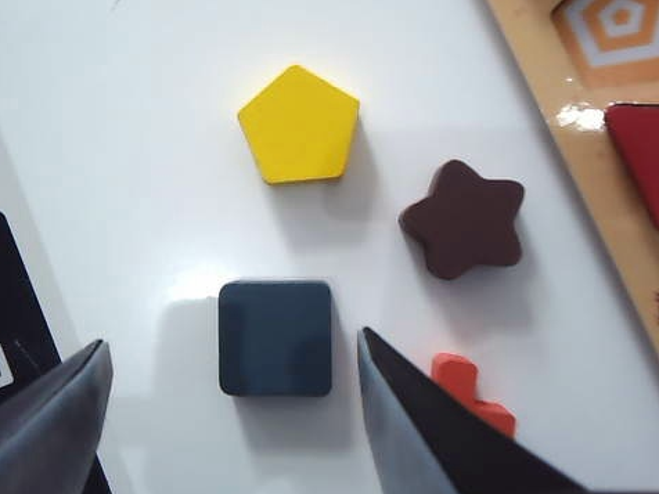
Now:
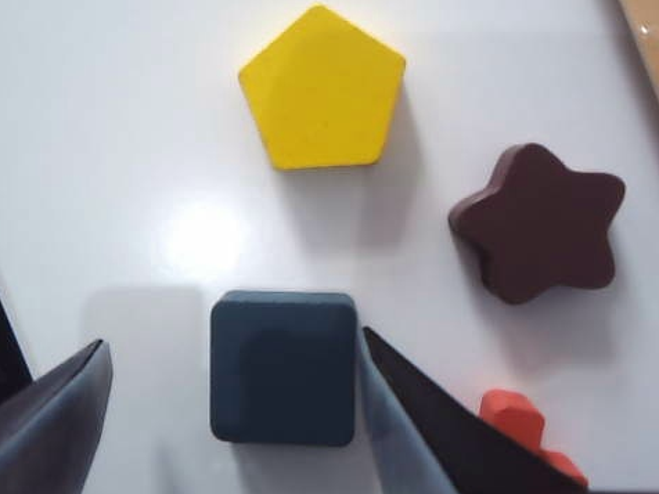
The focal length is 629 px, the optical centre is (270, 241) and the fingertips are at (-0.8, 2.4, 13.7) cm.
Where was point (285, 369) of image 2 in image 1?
[277, 335]
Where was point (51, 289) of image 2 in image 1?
[94, 286]
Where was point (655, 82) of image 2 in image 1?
[543, 113]
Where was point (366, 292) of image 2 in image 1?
[339, 277]
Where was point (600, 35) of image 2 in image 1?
[501, 79]
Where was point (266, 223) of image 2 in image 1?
[259, 225]
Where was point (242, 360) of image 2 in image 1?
[244, 331]
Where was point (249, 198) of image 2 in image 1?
[246, 207]
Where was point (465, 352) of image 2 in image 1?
[416, 322]
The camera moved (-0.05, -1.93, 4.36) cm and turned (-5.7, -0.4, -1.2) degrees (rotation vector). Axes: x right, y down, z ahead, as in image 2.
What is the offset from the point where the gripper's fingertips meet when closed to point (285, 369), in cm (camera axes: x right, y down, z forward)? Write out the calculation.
In image 1: (277, 335)
Lens distortion: small
Without the rotation = (277, 335) rotated by (5.7, 0.4, 1.2) degrees = (280, 272)
Disparity in y = 272 - 369 = -97 px
Pixels from centre = 272 - 241 = 31 px
Depth = (focal length * move down - pixels from centre * move ahead) / disparity = (629 * (-1.93) - 31 * 4.36) / (-97) = (-1213.97 - 135.16) / (-97) = -1349.13 / (-97) = 13.9 cm
Right of the camera = (x - centre x) * depth / focal length = (285 - 270) * 13.9 / 629 = 0.3 cm
Down from the camera = (y - centre y) * depth / focal length = (369 - 241) * 13.9 / 629 = 2.8 cm
Offset = (right, down, depth) - fingertips = (0.3, 2.8, 13.9) - (-0.8, 2.4, 13.7) = (1.1, 0.4, 0.2) cm
Would the fingertips close on that exact spot? yes
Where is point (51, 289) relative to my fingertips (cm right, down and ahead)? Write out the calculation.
In image 1: (94, 286)
Lens distortion: small
Without the rotation = (94, 286) rotated by (5.7, 0.4, 1.2) degrees = (99, 220)
Disparity in y = 220 - 289 = -69 px
Pixels from centre = 220 - 241 = -21 px
Depth = (focal length * move down - pixels from centre * move ahead) / disparity = (629 * (-1.93) - (-21) * 4.36) / (-69) = (-1213.97 - (-91.56)) / (-69) = -1122.41 / (-69) = 16.3 cm
Right of the camera = (x - centre x) * depth / focal length = (51 - 270) * 16.3 / 629 = -5.7 cm
Down from the camera = (y - centre y) * depth / focal length = (289 - 241) * 16.3 / 629 = 1.2 cm
Offset = (right, down, depth) - fingertips = (-5.7, 1.2, 16.3) - (-0.8, 2.4, 13.7) = (-4.9, -1.2, 2.6) cm
Would the fingertips close on that exact spot? no
